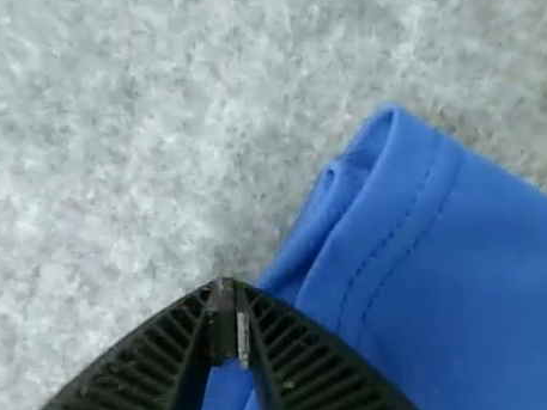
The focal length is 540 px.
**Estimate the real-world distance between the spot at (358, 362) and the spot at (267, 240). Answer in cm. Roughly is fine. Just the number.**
6

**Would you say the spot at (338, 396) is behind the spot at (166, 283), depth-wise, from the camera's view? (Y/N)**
N.

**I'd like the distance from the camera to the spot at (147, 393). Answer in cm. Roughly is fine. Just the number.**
9

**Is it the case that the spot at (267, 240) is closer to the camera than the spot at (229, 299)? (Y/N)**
N.

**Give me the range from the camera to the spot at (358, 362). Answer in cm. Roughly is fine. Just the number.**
10

